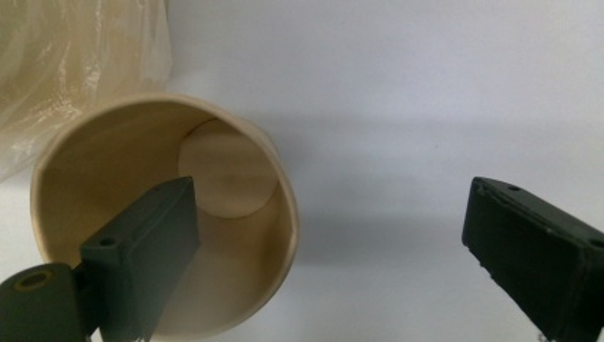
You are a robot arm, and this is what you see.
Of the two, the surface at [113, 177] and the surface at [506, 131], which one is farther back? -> surface at [506, 131]
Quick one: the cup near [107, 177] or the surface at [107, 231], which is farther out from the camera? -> cup near [107, 177]
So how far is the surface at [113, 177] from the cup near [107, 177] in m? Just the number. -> 0.002
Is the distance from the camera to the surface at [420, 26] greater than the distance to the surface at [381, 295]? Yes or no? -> no
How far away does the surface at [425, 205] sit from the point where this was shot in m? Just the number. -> 0.164
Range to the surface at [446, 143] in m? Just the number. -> 0.158
